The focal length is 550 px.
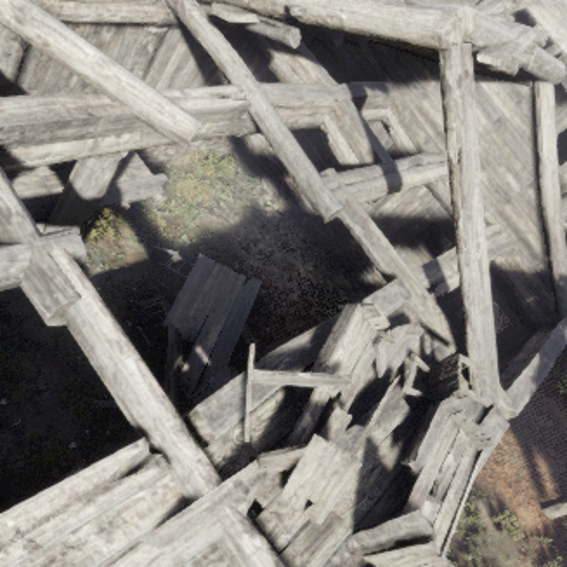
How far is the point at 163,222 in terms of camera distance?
13.1 m

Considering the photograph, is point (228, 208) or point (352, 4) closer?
point (352, 4)

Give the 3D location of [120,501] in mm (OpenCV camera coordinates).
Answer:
(-1362, 1861, 4825)

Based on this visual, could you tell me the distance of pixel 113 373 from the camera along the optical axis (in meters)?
5.45

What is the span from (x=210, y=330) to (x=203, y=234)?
138 inches

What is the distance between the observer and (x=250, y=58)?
12836 mm

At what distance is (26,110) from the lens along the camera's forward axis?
21.6 feet

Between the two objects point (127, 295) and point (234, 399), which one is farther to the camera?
point (127, 295)

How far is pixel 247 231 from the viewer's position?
14.8m

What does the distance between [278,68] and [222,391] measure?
7.80 m

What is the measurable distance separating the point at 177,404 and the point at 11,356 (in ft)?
9.15

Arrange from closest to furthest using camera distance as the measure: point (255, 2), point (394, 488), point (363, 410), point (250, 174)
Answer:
1. point (394, 488)
2. point (363, 410)
3. point (255, 2)
4. point (250, 174)

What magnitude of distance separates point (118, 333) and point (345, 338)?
8.33 ft

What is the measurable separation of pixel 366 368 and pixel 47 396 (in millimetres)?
5460

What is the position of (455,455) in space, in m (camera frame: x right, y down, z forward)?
(2.20, 2.19, 6.83)

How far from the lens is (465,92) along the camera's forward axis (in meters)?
7.18

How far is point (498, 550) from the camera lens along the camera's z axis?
1041cm

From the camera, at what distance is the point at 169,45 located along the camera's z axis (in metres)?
10.9

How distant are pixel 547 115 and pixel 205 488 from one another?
32.1 ft

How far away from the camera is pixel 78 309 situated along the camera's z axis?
5.57 metres

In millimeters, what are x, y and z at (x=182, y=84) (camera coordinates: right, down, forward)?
(-2095, -4258, 12264)

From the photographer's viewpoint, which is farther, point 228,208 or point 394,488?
point 228,208

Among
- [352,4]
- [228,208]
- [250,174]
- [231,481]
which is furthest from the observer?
[250,174]
